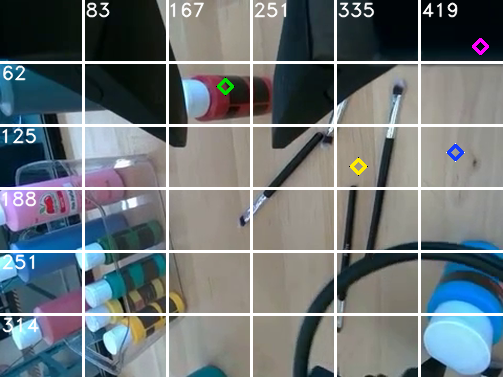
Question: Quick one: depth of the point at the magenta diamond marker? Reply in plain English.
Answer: The point at the magenta diamond marker is at a depth of 34 millimetres.

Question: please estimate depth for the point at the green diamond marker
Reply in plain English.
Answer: From the viewpoint of this photo, the point at the green diamond marker is 250 millimetres away.

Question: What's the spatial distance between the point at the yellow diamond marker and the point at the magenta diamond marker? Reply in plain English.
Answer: The point at the magenta diamond marker lies at a distance from the point at the yellow diamond marker of about 239 millimetres.

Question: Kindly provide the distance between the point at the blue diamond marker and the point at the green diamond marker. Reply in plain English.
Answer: The distance separating the point at the blue diamond marker and the point at the green diamond marker is roughly 164 millimetres.

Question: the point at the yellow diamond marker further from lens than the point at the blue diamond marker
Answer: Yes

